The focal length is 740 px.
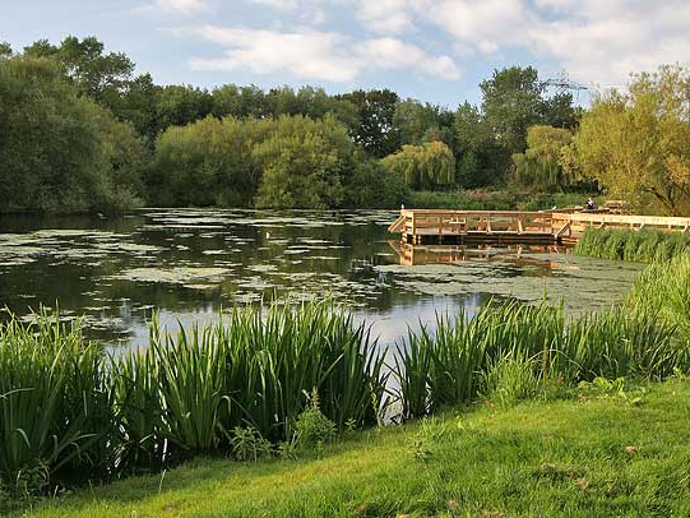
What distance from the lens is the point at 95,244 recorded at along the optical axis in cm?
2948

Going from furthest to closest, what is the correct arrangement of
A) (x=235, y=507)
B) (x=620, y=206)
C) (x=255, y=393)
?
1. (x=620, y=206)
2. (x=255, y=393)
3. (x=235, y=507)

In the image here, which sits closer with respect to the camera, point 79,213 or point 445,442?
point 445,442

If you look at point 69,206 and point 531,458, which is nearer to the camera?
point 531,458

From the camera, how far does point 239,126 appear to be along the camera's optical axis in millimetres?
75897

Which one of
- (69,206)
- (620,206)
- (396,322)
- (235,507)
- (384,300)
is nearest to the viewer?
(235,507)

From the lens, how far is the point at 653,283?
13.4 m

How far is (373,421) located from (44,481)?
3292mm

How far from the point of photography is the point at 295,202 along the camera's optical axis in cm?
7076

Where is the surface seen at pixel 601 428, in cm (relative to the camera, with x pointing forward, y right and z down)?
(560, 195, 129)

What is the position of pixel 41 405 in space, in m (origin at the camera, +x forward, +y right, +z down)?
(5.86, -2.39, 1.15)

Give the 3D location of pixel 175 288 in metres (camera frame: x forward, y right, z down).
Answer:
(18.51, -4.24, 0.75)

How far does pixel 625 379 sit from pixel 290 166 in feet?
210

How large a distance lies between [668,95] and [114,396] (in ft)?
101

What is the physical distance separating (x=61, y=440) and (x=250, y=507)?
7.84 feet

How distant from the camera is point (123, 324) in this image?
13734mm

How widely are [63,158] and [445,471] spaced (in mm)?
48155

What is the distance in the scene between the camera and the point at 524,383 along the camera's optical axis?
24.0 feet

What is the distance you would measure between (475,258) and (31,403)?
23.9 metres

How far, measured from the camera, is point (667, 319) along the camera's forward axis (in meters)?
10.9

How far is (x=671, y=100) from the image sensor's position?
31.3m

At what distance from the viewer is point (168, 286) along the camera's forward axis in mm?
18919

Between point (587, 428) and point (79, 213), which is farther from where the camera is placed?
point (79, 213)
